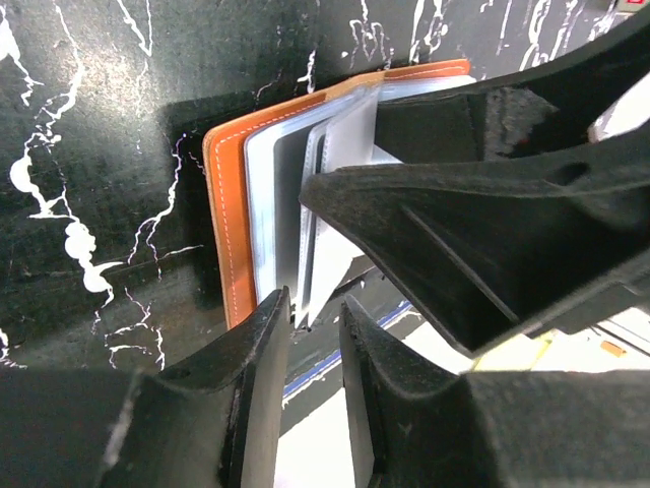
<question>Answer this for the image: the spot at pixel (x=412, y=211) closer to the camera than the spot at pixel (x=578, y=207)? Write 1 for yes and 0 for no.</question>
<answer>0</answer>
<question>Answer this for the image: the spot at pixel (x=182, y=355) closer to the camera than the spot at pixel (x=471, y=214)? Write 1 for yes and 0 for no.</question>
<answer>0</answer>
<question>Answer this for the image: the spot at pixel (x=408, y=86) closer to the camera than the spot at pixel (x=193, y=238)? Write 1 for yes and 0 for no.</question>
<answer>0</answer>
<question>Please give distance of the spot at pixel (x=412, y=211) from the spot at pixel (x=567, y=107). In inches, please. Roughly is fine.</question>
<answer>Approximately 3 inches.</answer>
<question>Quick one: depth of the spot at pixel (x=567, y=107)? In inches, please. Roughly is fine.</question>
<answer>Approximately 6 inches.</answer>
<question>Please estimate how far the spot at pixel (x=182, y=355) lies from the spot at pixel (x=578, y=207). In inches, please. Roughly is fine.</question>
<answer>Approximately 6 inches.</answer>
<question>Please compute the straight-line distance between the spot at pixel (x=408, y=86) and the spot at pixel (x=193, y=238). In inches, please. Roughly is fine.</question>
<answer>Approximately 5 inches.</answer>
